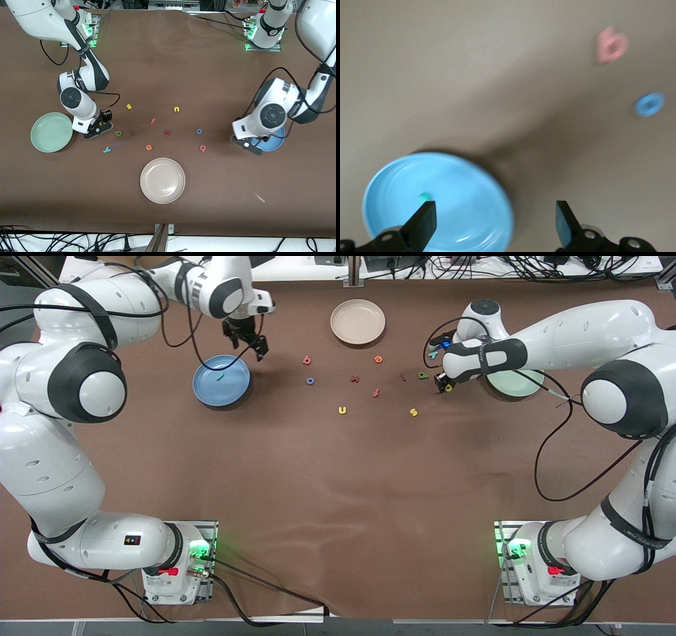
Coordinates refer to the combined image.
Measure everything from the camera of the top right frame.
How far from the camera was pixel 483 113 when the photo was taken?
0.25 m

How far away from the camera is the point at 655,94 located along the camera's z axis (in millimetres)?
233

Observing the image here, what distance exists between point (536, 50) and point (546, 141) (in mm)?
109

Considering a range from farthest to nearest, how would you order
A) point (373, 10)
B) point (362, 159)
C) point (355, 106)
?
point (362, 159)
point (355, 106)
point (373, 10)

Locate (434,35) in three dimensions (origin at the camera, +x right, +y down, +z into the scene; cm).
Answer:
(-8.4, -10.4, 22.5)

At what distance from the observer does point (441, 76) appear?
238mm

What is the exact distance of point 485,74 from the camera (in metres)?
0.24

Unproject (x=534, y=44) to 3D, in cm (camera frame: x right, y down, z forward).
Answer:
(2.8, -9.3, 22.5)

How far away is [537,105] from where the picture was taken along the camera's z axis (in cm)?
24.4

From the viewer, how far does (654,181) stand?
10.56 inches

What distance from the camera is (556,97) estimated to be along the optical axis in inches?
9.50

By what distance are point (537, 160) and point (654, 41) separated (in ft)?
0.62

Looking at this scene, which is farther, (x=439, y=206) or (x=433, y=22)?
(x=439, y=206)

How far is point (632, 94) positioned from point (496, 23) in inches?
6.94

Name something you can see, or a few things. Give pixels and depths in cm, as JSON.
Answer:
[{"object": "round blue plate", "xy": [466, 210], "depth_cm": 27.8}]

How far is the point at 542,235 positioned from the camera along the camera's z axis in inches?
11.71

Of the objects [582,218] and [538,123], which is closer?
[538,123]

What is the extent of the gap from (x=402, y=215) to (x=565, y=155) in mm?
240
